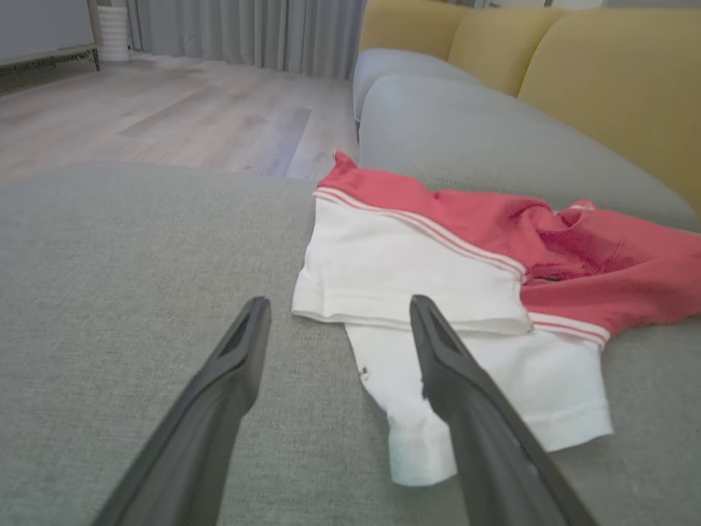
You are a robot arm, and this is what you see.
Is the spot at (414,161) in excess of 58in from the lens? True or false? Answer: false
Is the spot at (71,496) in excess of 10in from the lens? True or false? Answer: false
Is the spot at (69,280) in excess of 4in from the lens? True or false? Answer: true
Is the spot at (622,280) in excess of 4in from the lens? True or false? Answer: true
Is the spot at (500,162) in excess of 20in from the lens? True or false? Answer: true
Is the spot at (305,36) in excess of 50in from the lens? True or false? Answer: true
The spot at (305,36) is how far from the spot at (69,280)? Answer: Estimated: 136.6in.
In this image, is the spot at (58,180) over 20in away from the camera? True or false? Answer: false
